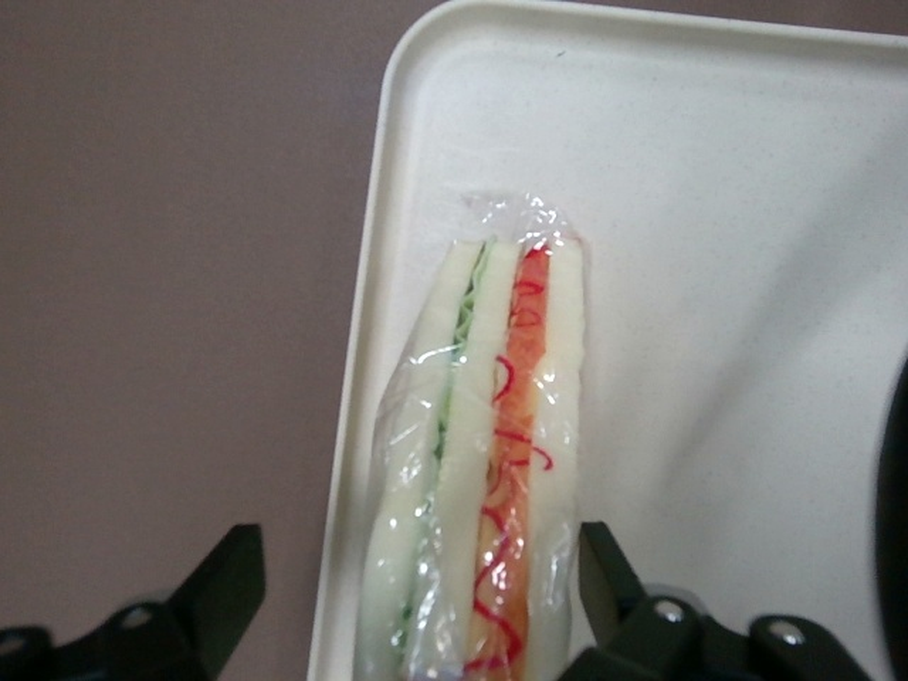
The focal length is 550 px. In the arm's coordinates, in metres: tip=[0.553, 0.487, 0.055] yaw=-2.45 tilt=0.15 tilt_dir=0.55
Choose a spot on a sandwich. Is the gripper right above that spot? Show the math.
Sandwich: at (475, 468)
Where the gripper would land: (426, 529)
Offset right in the image ≈ 0.016 m
Offset up in the image ≈ 0.021 m
Image right, in the arm's axes = (cos(yaw), sin(yaw)) = (cos(-2.45), sin(-2.45)) = (-0.770, -0.638)
Image up, in the arm's axes = (-sin(yaw), cos(yaw)) = (0.638, -0.770)
Move = offset right × image right + offset up × image up = 0.016 × (-0.770, -0.638) + 0.021 × (0.638, -0.770) = (0.001, -0.026) m
Target = tip + move = (0.553, 0.487) + (0.001, -0.026) = (0.554, 0.461) m
Distance to move = √(0.001² + (-0.026)²) = 0.026 m
Lined up (within 0.02 m)? 0.026 ≥ 0.02, so no
